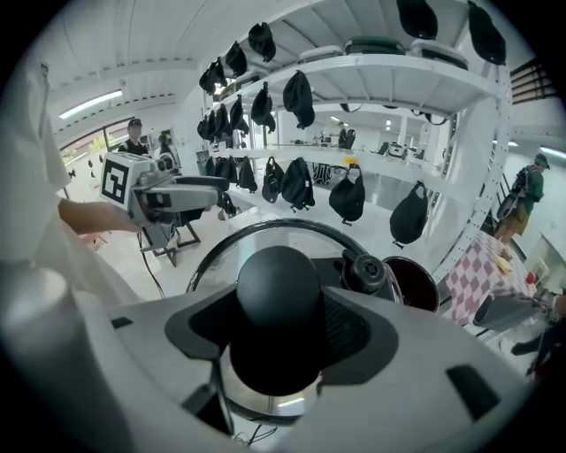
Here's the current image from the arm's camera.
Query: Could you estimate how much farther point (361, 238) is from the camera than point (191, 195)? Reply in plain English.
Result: That's about 492mm.
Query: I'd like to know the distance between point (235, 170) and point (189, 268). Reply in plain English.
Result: The distance is about 1154mm.
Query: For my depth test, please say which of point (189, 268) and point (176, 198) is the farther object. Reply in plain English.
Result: Point (189, 268), it's more distant.
